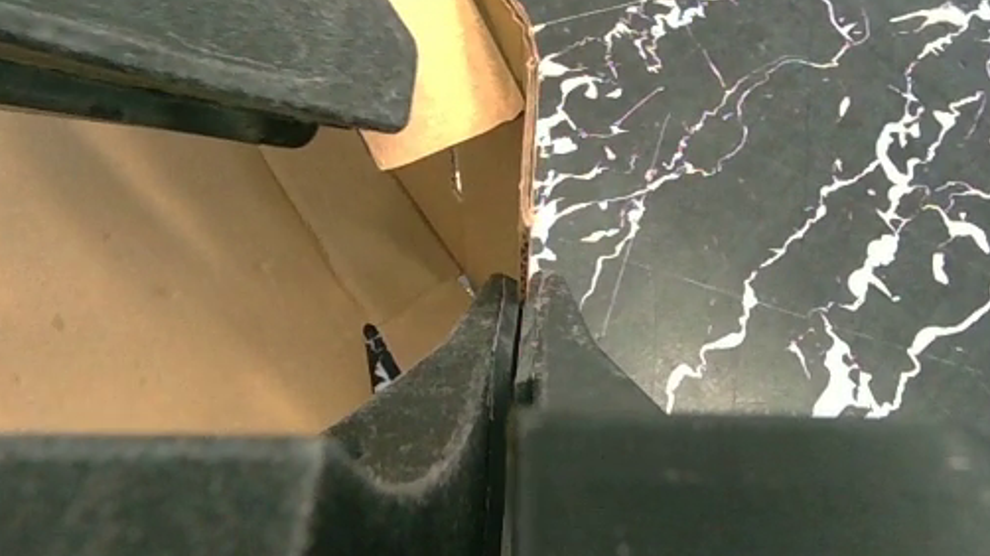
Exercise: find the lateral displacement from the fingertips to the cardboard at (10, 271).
Left by 5.7 in
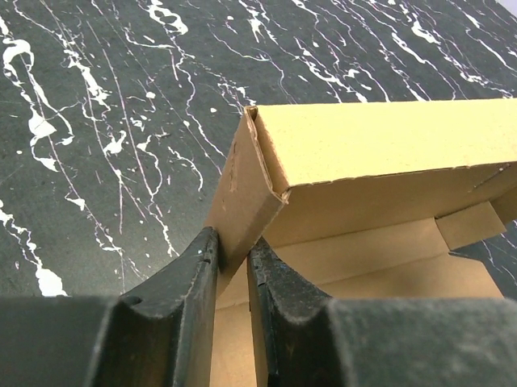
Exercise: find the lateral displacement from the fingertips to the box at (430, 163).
Right by 2.6 in
